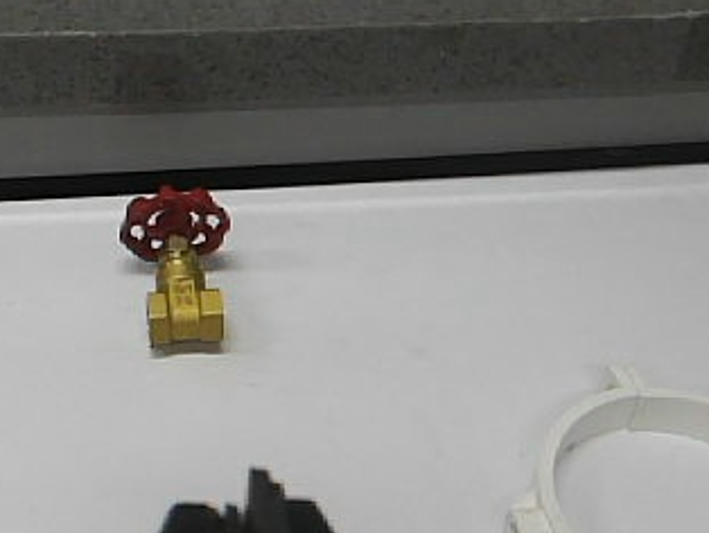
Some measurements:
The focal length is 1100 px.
> Can you estimate how far pixel (233,348) is from pixel (482,211) (inches)?
6.6
> If you stretched a string from pixel (89,500) straight to pixel (193,179), how long would it be (inches)?
8.7
> Tell me whether pixel (193,179) is closer to the camera than pixel (265,446). True or false?
False.
> Please tell me the depth of pixel (342,394) as seen from the camera. Measure in inches.
19.0
